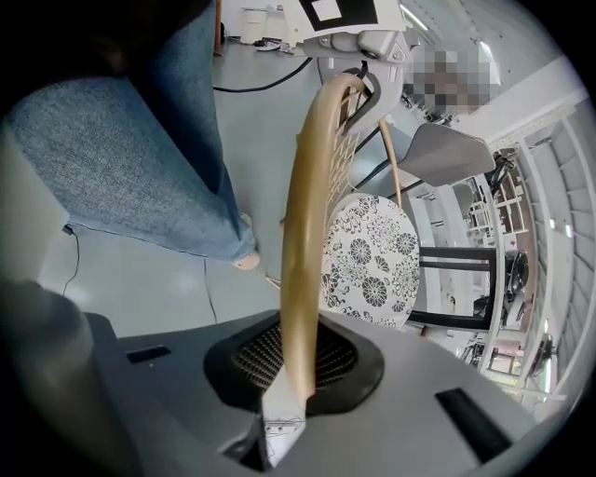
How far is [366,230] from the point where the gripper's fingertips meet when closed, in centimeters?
36.7

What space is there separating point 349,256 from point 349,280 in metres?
0.07

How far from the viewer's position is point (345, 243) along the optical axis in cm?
37.2

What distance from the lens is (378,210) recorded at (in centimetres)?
39.8

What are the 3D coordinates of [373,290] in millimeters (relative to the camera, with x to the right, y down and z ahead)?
(220, 153, 372)

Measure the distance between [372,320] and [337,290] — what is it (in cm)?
13.9

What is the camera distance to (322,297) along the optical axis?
0.32m

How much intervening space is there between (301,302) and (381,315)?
0.41 meters

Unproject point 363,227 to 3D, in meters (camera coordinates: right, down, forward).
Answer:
(0.191, -0.031, 0.394)

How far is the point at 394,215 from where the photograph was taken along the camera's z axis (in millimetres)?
406

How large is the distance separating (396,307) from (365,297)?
0.13 meters

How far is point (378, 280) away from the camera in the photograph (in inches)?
15.14

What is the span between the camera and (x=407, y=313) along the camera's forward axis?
1.179ft

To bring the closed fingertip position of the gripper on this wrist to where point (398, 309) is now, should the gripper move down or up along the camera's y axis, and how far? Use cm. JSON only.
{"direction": "down", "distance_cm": 17.3}

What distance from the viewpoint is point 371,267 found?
0.39m

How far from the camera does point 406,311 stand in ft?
1.19

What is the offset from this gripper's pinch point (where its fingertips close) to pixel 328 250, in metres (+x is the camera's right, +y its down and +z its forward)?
(0.080, -0.023, 0.240)

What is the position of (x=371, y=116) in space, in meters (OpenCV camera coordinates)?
(0.087, -0.146, 0.127)

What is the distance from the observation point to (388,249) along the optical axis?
0.41 m

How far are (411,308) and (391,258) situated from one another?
0.19 meters

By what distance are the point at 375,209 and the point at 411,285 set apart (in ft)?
0.97
